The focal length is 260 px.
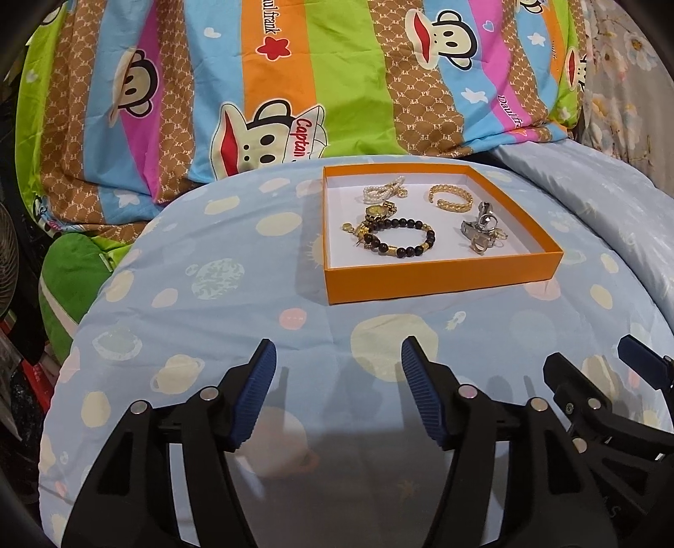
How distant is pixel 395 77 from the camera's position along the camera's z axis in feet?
1.356

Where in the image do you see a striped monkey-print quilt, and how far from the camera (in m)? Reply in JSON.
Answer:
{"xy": [295, 84], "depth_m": 0.383}

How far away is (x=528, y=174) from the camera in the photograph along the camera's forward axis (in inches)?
13.74

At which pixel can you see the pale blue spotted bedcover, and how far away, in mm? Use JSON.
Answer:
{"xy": [236, 337], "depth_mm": 167}

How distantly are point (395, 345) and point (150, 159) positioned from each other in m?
0.585

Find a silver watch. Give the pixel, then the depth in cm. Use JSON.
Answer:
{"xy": [480, 229], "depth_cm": 22.6}

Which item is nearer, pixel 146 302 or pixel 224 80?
pixel 146 302

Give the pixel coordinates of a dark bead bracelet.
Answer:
(404, 242)

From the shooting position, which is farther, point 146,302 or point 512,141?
point 512,141

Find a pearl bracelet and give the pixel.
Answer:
[383, 192]

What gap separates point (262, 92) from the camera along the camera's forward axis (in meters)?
0.370

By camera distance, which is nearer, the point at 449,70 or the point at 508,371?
the point at 508,371

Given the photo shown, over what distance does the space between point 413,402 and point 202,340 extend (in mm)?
146

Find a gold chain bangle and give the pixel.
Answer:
(450, 198)

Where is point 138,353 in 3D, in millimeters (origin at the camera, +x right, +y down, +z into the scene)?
(-157, 64, 155)

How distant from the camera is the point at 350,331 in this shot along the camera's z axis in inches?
6.50

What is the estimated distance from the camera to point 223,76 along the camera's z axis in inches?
13.22

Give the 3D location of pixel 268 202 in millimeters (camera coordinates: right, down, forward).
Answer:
(-86, -90, 311)

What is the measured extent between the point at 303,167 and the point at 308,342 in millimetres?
323

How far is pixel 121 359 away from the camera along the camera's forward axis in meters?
0.149

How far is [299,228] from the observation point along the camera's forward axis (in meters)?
0.262

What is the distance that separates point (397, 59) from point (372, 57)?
55 millimetres

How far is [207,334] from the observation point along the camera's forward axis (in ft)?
0.556
